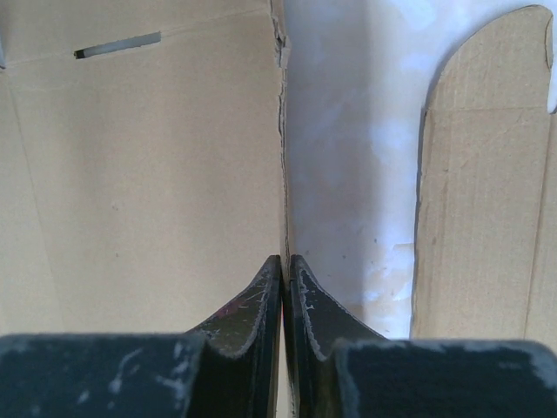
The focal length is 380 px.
In the actual world, pixel <81, 304> is how far from pixel <403, 279>, in centimeters? A rough figure will do. -> 21
If I'm looking through this camera, how far away is pixel <81, 304>, in centimeters? A rough figure will do. -> 26
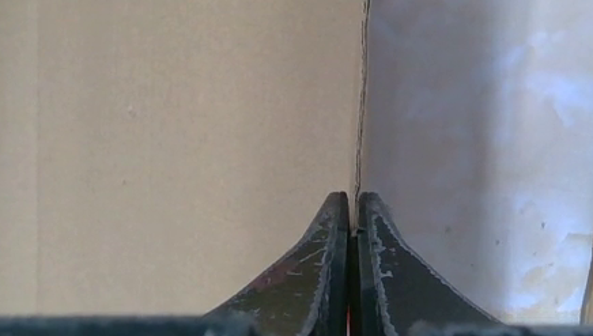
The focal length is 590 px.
In the actual world, pixel <476, 216> is how far from pixel <182, 305>, in centimeters? A rough figure will do. -> 12
If I'm looking through this camera, how far away is pixel <476, 216>, in centimeters? A rough figure will do. -> 22
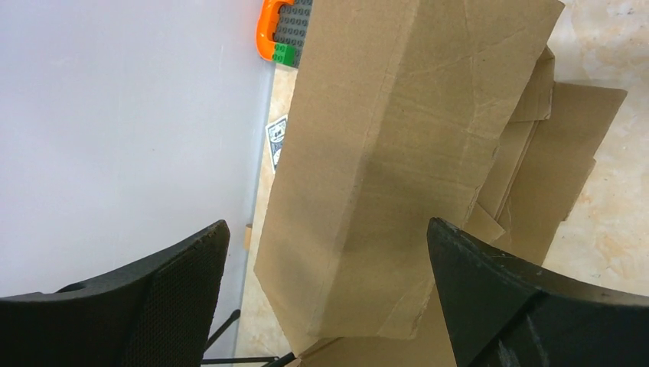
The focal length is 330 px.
In the actual world, pixel <206, 262> is how far from pixel <615, 93>, in centimeters? A rough figure will do. -> 35
If I'm looking through this camera, how far away is pixel <330, 169>, in centimeters? A rough figure will do. -> 15
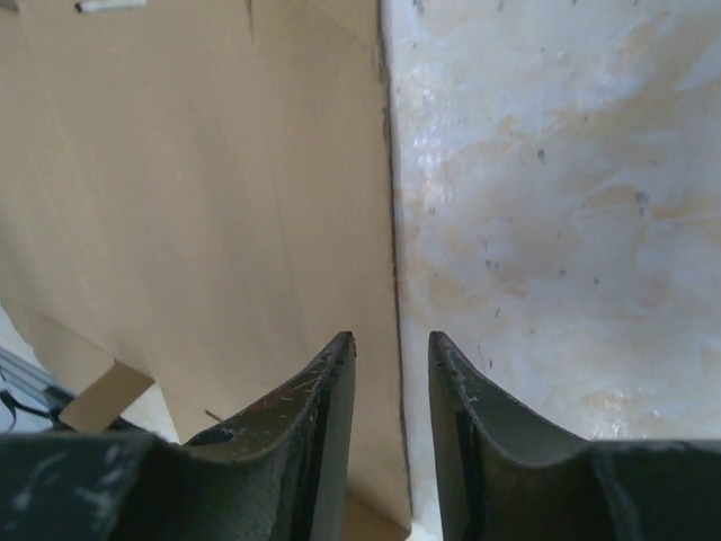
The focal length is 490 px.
In the actual world, pixel <117, 136> is how far from pixel <331, 229>, in centimeters? A rough figure will do. -> 15
If I'm looking through this camera, how far away is pixel <331, 229>, in centimeters? A rough figure will do. -> 20
